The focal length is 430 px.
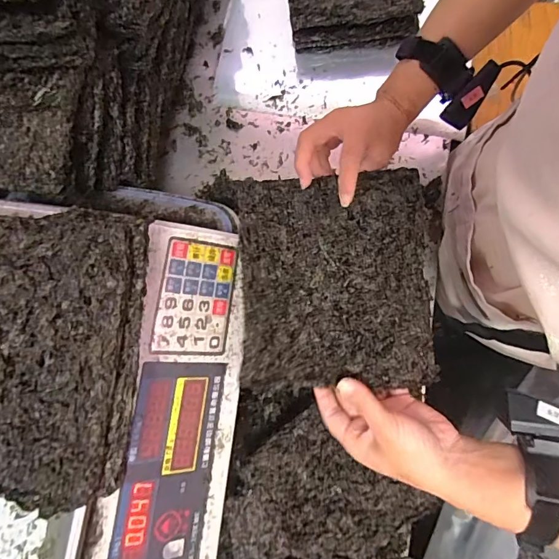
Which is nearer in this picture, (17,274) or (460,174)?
(17,274)

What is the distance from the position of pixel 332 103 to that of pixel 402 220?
0.37 metres

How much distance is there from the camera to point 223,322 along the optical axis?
0.46 meters

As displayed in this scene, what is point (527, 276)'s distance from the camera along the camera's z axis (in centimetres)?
27.9

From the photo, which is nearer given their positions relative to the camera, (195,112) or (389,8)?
(389,8)

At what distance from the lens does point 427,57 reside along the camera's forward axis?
369 millimetres

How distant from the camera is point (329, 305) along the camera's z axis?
40.0cm

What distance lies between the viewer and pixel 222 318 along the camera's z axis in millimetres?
457

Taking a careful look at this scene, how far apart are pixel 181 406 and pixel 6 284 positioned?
190 millimetres

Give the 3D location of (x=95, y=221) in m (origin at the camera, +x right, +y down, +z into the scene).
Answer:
(-0.141, -0.048, 0.344)

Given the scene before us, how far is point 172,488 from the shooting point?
0.44 m

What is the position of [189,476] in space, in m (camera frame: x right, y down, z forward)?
(-0.081, 0.181, 0.452)

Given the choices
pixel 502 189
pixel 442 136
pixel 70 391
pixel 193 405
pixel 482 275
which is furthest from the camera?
pixel 442 136

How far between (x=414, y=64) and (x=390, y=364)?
0.29 meters

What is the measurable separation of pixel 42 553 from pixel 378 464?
0.880 feet

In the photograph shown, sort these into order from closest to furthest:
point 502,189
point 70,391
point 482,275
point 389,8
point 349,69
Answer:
point 502,189, point 70,391, point 482,275, point 389,8, point 349,69

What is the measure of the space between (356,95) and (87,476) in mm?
607

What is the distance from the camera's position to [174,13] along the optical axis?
0.56m

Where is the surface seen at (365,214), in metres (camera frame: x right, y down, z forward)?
(0.082, -0.062, 0.385)

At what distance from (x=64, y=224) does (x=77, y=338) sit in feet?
0.29

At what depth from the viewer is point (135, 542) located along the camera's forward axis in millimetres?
428

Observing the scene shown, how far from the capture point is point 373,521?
0.57m

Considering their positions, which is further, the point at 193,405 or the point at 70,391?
the point at 193,405
